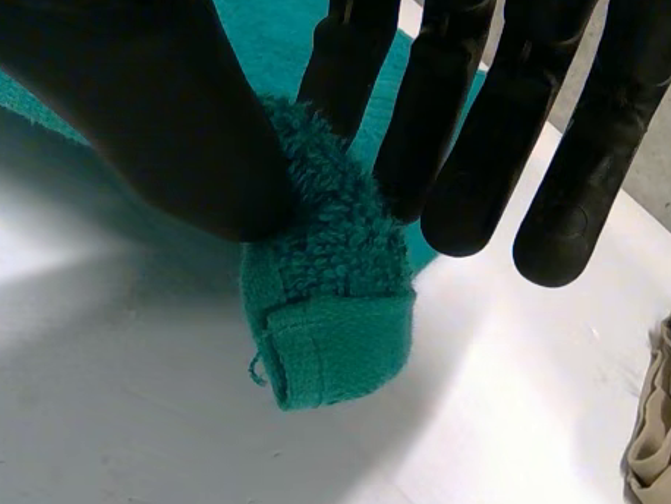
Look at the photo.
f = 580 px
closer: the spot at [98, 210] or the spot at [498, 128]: The spot at [498, 128].
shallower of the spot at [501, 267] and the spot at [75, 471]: The spot at [75, 471].
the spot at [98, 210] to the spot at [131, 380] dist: 5.5 cm.
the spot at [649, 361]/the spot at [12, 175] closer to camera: The spot at [12, 175].
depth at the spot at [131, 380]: 13.3 cm.
